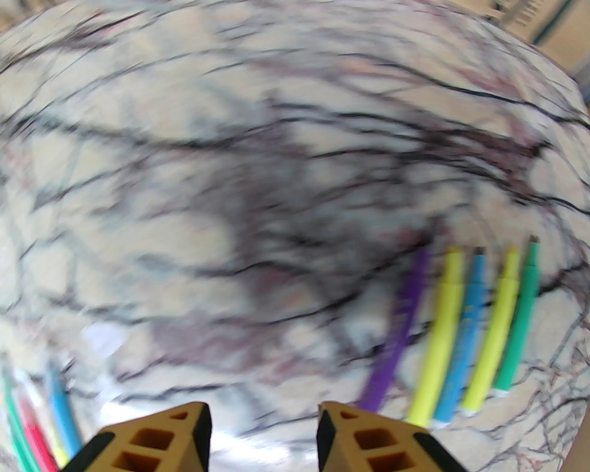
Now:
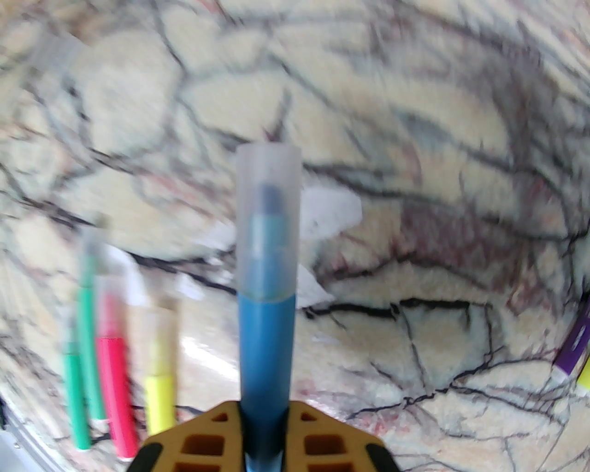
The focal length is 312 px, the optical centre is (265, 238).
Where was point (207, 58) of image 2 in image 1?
[28, 234]
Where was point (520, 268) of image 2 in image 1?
[265, 350]
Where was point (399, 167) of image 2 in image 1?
[141, 300]
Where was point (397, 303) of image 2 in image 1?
[166, 391]
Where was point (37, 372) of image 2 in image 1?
[4, 461]
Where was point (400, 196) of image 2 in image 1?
[146, 320]
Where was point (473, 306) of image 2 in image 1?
[227, 386]
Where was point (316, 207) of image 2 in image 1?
[101, 337]
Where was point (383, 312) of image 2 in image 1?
[160, 398]
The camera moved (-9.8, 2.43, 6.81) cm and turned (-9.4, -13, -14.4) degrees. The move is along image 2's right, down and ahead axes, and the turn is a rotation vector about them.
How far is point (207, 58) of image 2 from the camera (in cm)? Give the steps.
In image 1: (28, 234)
Lens distortion: too large to triangulate
Depth by eye ≈ 15.1 cm
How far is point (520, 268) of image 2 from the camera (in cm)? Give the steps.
In image 1: (265, 350)
Lens distortion: too large to triangulate
Depth by eye ≈ 11.0 cm
